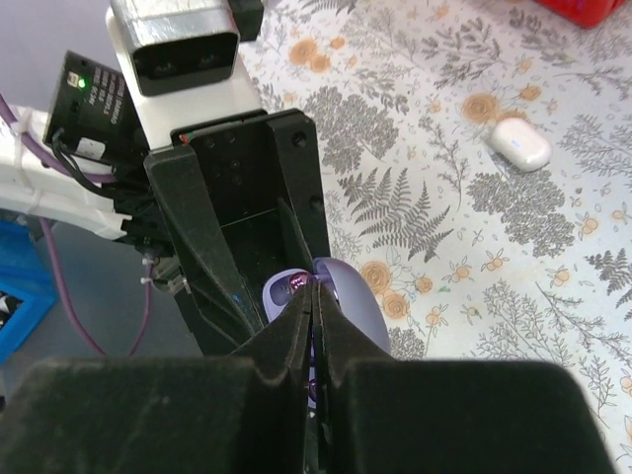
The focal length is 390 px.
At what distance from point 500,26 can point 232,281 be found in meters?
0.491

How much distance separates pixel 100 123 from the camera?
0.738 ft

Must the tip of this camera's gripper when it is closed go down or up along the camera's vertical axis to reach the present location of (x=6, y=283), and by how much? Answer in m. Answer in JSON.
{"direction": "down", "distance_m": 0.047}

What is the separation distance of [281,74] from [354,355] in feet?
1.922

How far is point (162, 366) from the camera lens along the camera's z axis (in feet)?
0.114

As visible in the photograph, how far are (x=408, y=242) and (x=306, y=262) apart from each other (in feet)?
0.932

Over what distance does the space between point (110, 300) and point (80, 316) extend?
0.222 ft

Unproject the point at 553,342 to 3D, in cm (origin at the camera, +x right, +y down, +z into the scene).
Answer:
(23.1, 9.8, 37.4)

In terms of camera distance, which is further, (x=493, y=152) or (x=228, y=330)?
(x=493, y=152)

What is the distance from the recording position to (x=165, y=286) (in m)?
0.572

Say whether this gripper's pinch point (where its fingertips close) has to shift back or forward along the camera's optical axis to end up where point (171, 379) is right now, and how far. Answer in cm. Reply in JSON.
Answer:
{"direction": "back", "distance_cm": 11.5}

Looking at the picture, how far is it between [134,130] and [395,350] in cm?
33.4

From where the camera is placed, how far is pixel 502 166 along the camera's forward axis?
17.06 inches

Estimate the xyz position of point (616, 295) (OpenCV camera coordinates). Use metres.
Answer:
(0.285, 0.052, 0.364)

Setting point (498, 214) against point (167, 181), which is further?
point (498, 214)

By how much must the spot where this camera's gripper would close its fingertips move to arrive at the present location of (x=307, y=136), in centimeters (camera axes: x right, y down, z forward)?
(-0.3, -7.0, 3.9)

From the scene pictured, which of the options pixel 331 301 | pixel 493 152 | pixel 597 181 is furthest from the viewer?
pixel 493 152

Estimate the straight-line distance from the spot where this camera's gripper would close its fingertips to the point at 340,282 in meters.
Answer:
0.016

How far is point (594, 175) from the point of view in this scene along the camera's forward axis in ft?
1.299

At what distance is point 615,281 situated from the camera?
367mm

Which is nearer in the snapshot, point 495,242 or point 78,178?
point 78,178

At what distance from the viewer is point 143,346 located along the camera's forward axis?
56.6cm

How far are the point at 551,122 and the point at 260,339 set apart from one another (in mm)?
457

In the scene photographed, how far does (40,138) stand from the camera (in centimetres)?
28.2

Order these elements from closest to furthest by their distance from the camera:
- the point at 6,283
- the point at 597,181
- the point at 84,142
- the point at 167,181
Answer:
1. the point at 167,181
2. the point at 84,142
3. the point at 597,181
4. the point at 6,283

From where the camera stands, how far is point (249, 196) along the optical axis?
20.5 centimetres

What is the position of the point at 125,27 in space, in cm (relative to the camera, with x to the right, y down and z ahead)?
(-6.8, -7.6, 13.6)
